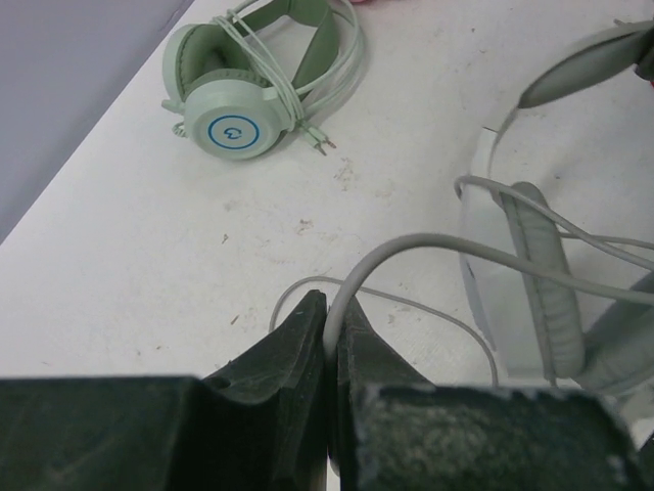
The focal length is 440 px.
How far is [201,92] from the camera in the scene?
1.421 ft

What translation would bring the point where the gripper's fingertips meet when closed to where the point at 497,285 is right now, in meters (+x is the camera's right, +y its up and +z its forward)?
(0.087, -0.003, 0.079)

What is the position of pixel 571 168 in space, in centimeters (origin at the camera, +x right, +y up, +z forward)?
(22.4, 7.1, 39.2)

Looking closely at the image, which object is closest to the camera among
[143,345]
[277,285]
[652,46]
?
[652,46]

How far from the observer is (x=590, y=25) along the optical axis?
0.418 meters

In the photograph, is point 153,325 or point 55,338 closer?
point 153,325

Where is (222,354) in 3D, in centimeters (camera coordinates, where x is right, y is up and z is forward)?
(-10.9, -11.4, 46.7)

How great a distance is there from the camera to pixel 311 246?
1.518 feet

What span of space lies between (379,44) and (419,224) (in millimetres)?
218

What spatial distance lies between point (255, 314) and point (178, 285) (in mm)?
106

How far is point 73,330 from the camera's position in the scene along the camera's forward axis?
1.778 ft

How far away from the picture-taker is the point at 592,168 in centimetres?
38.6

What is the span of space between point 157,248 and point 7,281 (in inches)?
9.39

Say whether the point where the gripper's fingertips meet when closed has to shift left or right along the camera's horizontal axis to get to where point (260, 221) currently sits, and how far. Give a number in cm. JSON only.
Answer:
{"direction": "left", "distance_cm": 7.5}

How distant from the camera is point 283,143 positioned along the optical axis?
506mm

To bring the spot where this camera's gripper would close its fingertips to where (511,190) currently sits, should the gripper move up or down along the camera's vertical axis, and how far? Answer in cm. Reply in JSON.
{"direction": "up", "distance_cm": 4.8}

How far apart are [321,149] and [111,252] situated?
288 mm

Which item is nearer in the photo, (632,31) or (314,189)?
(632,31)

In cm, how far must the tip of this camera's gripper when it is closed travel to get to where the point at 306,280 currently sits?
30.7

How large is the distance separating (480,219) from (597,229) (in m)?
0.203

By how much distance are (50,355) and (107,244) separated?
0.148 meters

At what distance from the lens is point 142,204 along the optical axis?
554mm

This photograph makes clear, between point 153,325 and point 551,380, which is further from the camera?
point 153,325

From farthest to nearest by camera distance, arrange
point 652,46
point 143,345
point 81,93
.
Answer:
1. point 81,93
2. point 143,345
3. point 652,46

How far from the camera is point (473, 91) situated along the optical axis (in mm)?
443

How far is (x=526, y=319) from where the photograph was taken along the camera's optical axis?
222 millimetres

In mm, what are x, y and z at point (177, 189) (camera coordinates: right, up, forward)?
(-179, 67, 541)
